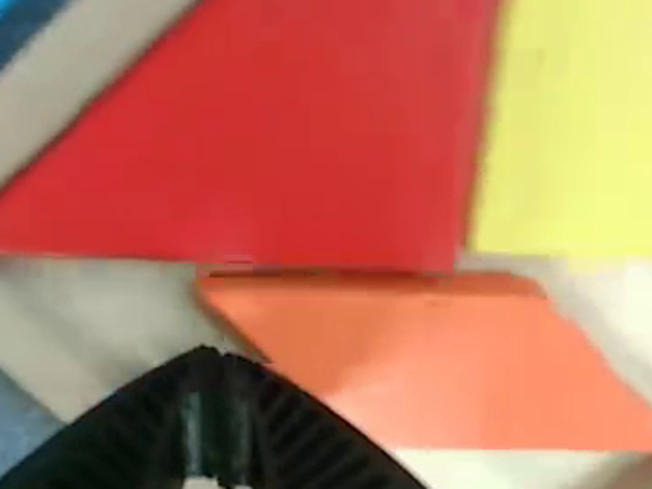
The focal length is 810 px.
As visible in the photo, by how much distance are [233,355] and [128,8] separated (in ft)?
0.17

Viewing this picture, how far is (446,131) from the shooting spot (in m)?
0.10

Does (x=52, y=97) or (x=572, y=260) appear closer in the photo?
(x=52, y=97)

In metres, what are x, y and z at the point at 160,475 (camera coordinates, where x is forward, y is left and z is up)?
(0.098, 0.020, -0.028)

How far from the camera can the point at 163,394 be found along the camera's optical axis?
108 mm

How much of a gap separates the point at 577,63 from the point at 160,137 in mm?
54

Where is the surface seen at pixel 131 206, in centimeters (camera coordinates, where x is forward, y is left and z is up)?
(10.6, 2.6, 0.5)

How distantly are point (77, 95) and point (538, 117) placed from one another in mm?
59

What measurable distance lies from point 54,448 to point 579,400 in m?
0.07

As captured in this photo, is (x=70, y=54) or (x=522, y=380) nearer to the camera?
(x=70, y=54)

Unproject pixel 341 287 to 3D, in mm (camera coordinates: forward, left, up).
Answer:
(115, -2, -6)

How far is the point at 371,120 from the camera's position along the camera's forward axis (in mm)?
104

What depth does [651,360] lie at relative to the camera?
0.423ft

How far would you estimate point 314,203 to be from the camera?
107mm

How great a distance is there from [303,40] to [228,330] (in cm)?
4.5

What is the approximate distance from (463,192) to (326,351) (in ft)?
0.10

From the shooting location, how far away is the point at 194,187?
10.5cm

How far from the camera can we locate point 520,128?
0.347 feet

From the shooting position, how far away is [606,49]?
103 mm

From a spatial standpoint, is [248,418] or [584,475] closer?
[248,418]

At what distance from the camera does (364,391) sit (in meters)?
0.12
